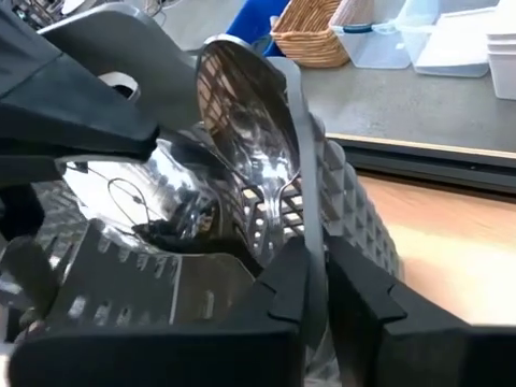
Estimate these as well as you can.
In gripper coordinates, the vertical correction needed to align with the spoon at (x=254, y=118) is 1.3 inches up.
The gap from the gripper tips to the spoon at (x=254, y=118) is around 2.4 inches.
